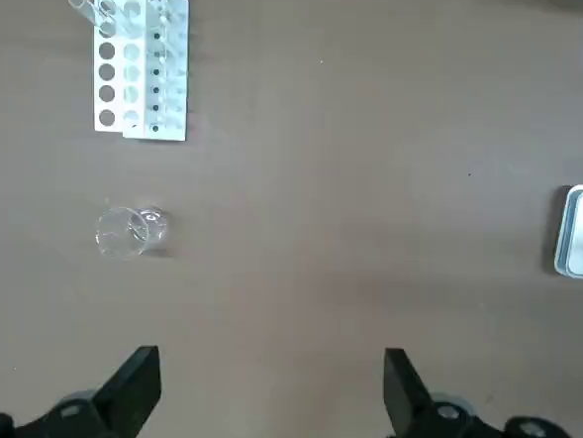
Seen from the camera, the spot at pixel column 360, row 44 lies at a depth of 24.2 in.
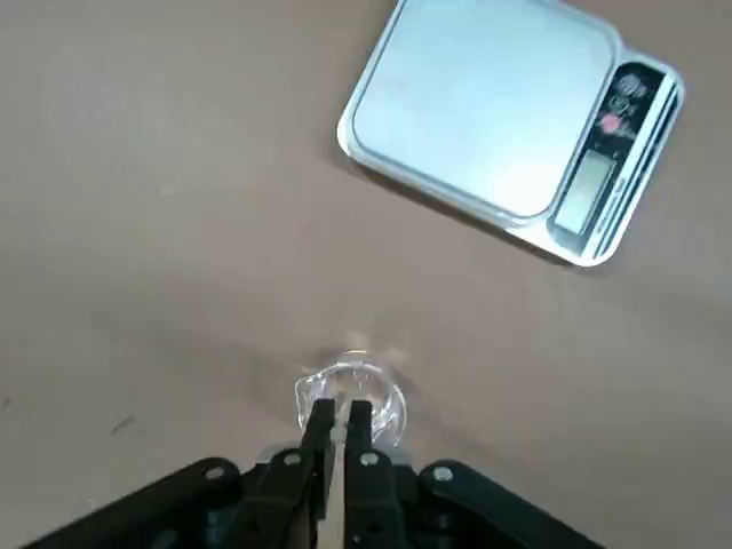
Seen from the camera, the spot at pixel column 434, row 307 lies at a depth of 12.3 in.
